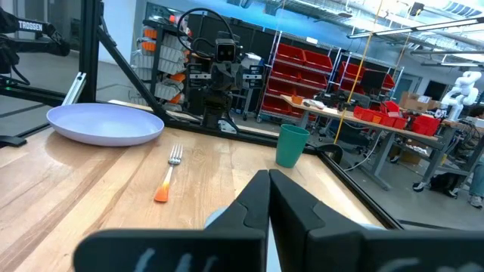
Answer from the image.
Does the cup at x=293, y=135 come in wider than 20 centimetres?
no
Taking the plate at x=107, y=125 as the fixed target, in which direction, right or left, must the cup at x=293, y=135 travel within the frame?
left
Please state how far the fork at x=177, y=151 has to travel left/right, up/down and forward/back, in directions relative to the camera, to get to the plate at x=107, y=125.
19.1 centimetres to the left, then 6.5 centimetres up, then 4.2 centimetres forward
